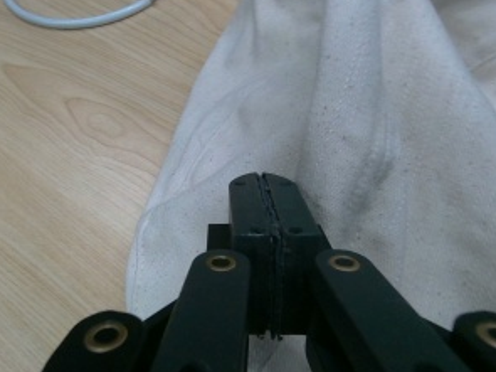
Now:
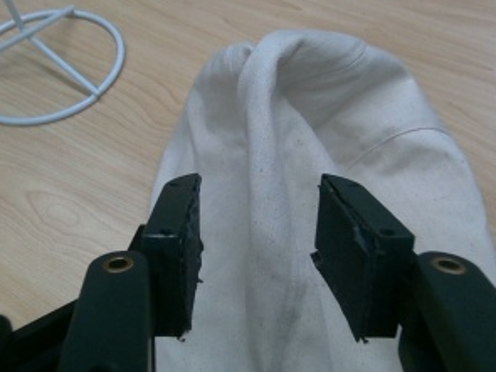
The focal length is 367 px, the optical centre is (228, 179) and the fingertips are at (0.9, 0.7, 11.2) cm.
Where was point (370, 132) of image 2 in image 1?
out of view
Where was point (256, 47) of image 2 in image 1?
out of view
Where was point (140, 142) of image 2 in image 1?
[198, 49]
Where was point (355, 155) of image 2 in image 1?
[469, 62]
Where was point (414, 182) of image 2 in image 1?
out of view
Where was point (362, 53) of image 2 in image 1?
out of view
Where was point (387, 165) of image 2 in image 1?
out of view
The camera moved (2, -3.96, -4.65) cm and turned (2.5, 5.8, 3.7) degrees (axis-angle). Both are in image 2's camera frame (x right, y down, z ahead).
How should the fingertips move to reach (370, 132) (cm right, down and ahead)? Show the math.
Same point in image 1: out of view, so can't triangulate
Depth by eye ≈ 22.5 cm
Right of the camera = (x - centre x) * depth / focal length = (370 - 228) * 22.5 / 367 = 8.7 cm
Down from the camera = (y - centre y) * depth / focal length = (132 - 179) * 22.5 / 367 = -2.9 cm
Offset = (right, down, depth) - fingertips = (8.7, -2.9, 22.5) - (0.9, 0.7, 11.2) = (7.8, -3.6, 11.3) cm
Between the fingers? no
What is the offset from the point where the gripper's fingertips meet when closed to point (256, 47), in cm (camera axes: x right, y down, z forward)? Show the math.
Same point in image 1: out of view, so can't triangulate
Depth by eye ≈ 16.3 cm
Right of the camera = (x - centre x) * depth / focal length = (256 - 228) * 16.3 / 367 = 1.2 cm
Down from the camera = (y - centre y) * depth / focal length = (47 - 179) * 16.3 / 367 = -5.9 cm
Offset = (right, down, depth) - fingertips = (1.2, -5.9, 16.3) - (0.9, 0.7, 11.2) = (0.3, -6.6, 5.1) cm
Between the fingers? no
